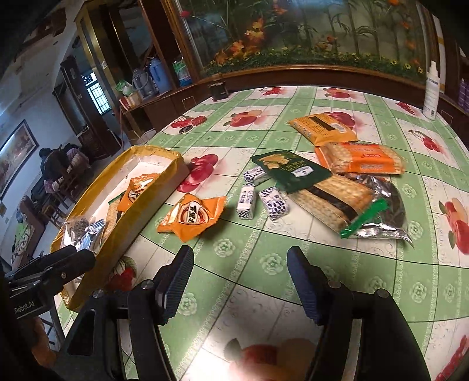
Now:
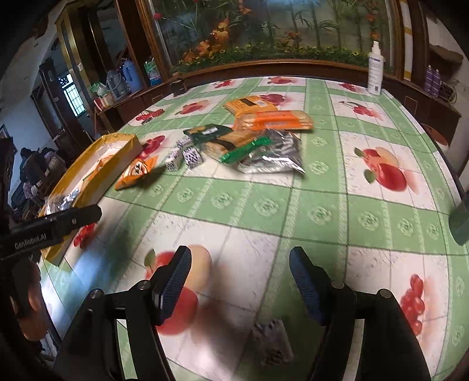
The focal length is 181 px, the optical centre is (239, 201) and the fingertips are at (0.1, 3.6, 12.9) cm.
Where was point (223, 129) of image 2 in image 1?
[318, 171]
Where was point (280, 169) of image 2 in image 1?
[390, 237]
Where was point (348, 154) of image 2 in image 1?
[435, 210]
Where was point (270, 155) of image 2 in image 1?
[384, 222]
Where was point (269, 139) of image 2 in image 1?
[384, 200]
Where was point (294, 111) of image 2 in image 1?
[383, 148]
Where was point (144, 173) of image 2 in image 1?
[205, 221]
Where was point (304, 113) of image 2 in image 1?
[391, 150]
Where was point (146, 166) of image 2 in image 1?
[206, 210]
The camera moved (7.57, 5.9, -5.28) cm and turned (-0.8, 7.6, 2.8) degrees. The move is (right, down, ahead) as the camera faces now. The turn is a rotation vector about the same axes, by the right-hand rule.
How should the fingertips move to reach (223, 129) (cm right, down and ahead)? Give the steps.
Match in image 1: (318, 171)
Lens distortion: too large to triangulate
Depth by eye ≈ 22.2 cm
Right of the camera ≈ -2.1 cm
Down from the camera ≈ -9.4 cm
Offset = (right, down, depth) − fingertips = (-2.1, -9.4, 22.2) − (0.1, 3.6, 12.9) = (-2.2, -13.0, 9.3) cm
Would closing now pinch that exact spot? no
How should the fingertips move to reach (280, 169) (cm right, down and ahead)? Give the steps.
Match in image 1: (390, 237)
Lens distortion: too large to triangulate
Depth by eye ≈ 18.9 cm
Right of the camera ≈ 4.5 cm
Down from the camera ≈ -3.5 cm
Offset = (right, down, depth) − fingertips = (4.5, -3.5, 18.9) − (0.1, 3.6, 12.9) = (4.4, -7.1, 6.0) cm
Would closing now pinch that exact spot? no
